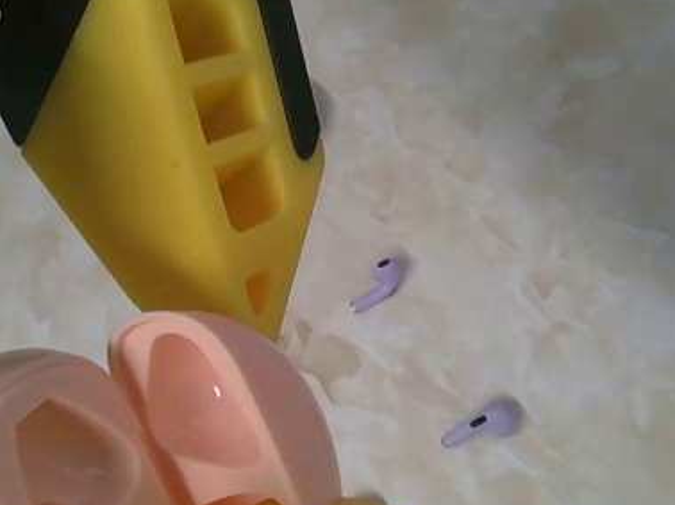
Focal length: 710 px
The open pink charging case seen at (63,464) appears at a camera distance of 83 mm.
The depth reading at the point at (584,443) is 305 mm.
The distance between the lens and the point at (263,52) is 100 mm.
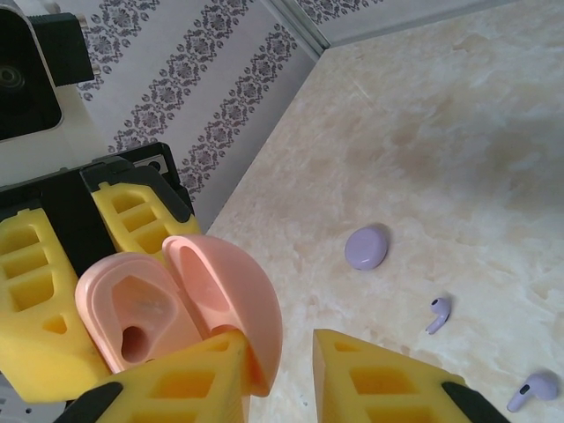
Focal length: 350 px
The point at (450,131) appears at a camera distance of 393 mm.
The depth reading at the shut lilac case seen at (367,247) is 374 mm.
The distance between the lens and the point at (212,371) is 70 mm.
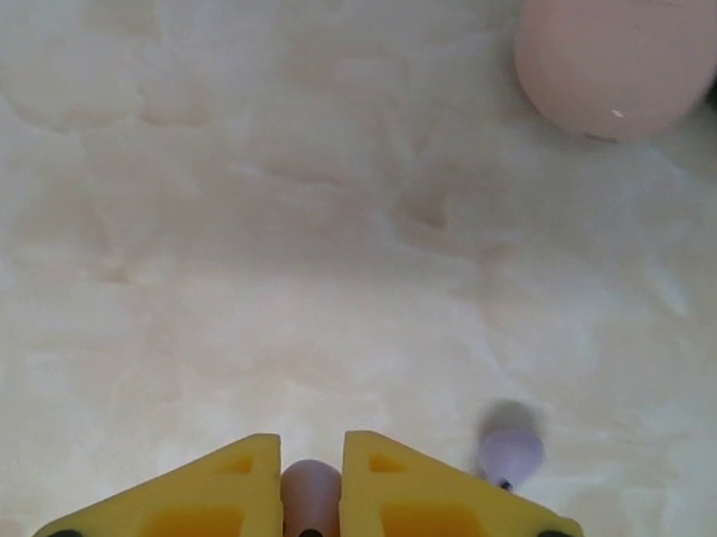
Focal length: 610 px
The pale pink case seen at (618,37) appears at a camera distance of 147 mm.
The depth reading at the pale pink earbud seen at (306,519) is 84 mm.
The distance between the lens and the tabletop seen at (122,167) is 159 mm.
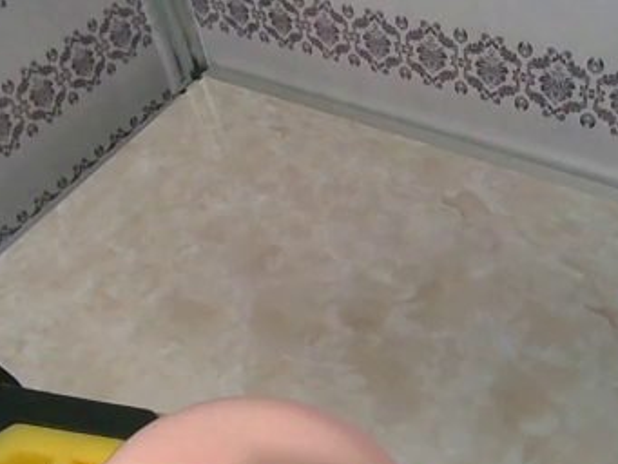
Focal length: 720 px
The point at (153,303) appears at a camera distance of 612 mm.
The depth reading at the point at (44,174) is 785 mm.
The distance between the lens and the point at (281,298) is 593 mm.
